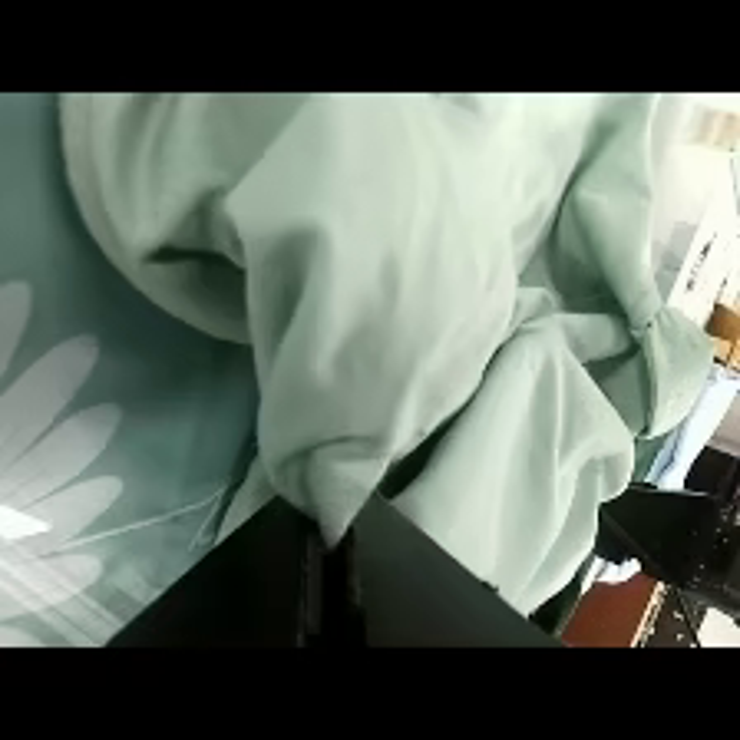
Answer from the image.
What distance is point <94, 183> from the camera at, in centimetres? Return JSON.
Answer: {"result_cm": 14.4}
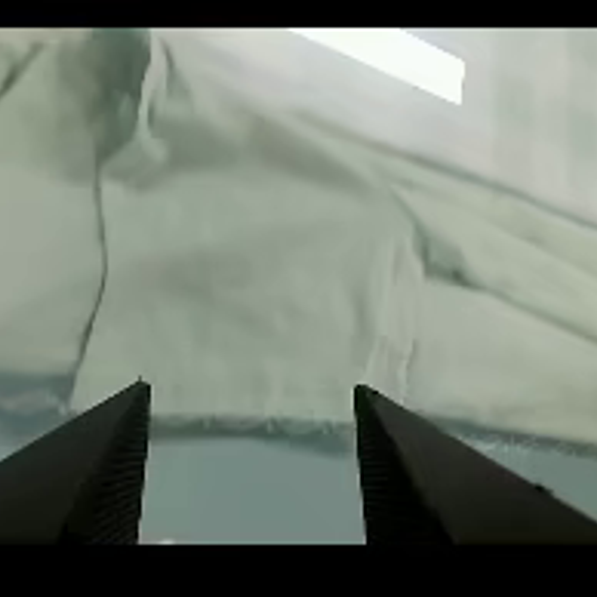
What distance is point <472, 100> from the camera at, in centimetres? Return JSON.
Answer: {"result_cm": 49.1}
